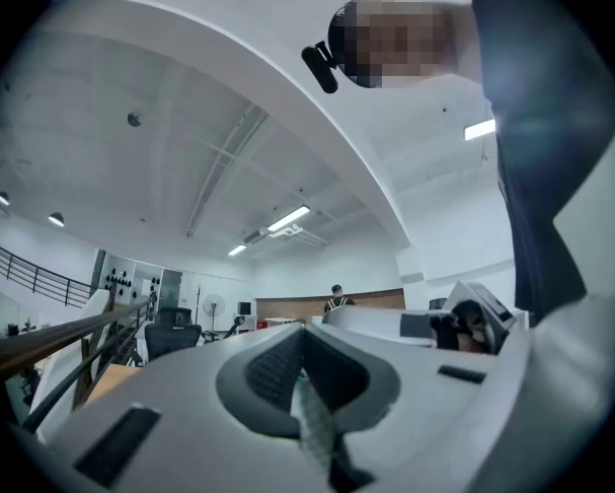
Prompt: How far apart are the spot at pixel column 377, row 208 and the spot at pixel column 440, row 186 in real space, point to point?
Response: Approximately 2.37 m.

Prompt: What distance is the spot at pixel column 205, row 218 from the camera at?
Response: Approximately 3.59 m.

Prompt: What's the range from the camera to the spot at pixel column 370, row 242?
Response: Approximately 3.44 m.

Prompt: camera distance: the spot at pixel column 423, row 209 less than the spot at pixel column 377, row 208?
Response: No.

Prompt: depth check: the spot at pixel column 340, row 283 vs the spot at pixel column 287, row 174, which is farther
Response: The spot at pixel column 340, row 283.

